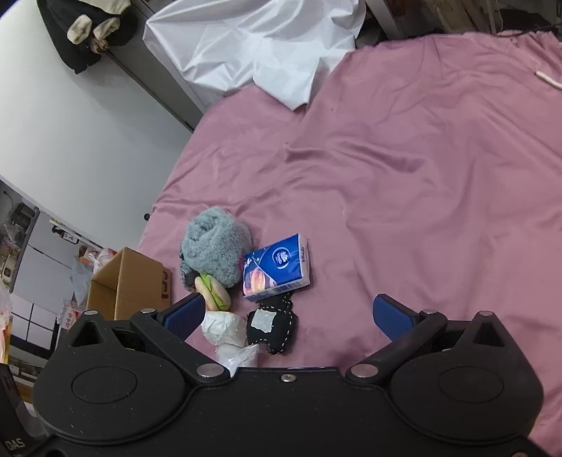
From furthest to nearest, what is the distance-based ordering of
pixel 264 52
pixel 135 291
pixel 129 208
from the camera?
pixel 129 208 → pixel 264 52 → pixel 135 291

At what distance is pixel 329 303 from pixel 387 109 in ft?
0.799

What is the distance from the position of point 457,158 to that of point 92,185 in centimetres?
149.6

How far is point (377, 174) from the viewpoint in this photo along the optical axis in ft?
0.834

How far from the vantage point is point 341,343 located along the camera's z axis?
0.198 metres

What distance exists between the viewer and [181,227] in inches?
16.88

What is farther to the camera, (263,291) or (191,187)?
(191,187)

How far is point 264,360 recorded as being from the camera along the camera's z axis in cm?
22.9

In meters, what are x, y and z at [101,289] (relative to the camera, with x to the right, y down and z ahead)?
(-0.348, 0.108, 0.392)

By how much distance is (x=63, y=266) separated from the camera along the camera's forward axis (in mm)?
1736

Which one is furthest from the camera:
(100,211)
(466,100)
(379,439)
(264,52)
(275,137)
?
(100,211)

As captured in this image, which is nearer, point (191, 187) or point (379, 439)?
point (379, 439)

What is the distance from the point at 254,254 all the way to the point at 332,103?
0.250m

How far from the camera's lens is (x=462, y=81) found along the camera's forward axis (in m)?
0.245

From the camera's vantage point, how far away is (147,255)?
1.524 feet

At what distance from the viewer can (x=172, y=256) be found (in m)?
0.412

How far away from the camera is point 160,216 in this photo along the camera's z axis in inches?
19.69

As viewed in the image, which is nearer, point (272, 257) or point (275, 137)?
point (272, 257)

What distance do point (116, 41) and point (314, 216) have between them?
134.5cm

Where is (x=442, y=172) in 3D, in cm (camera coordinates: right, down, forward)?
(14.5, -5.5, 21.1)

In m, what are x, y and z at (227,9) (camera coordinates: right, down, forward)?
(-0.178, -0.648, 0.546)

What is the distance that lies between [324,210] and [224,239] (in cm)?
10.9

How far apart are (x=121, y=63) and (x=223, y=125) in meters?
1.258
